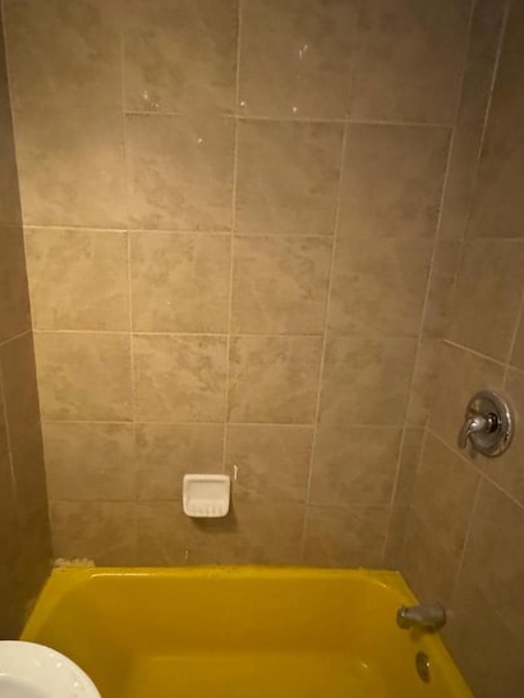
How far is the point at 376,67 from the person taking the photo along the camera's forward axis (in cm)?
102

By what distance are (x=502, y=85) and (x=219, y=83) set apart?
25.2 inches

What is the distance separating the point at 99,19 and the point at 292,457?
45.8 inches

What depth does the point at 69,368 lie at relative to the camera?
1.06m

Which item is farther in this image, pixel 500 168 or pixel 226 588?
pixel 226 588

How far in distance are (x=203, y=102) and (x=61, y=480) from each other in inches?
41.6

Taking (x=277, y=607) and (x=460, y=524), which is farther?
(x=277, y=607)

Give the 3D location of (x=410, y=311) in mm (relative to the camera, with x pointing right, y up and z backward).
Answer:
(384, 93, -1149)

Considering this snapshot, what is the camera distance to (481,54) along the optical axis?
1.05 metres

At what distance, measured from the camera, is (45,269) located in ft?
3.28

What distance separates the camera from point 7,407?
2.85ft

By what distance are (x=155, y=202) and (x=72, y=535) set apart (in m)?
0.99

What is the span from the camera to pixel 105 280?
1.03m

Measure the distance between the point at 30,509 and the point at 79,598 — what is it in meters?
0.35

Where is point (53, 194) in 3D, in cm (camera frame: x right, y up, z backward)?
(-51, 37, -97)

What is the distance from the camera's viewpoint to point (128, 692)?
3.61 ft

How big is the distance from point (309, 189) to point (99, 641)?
4.60ft

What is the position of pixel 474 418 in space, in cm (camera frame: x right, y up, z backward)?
(46, -16, -95)

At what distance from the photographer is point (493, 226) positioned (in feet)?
3.36

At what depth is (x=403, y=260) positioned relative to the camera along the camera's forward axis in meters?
1.12

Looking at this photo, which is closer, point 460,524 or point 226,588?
point 460,524
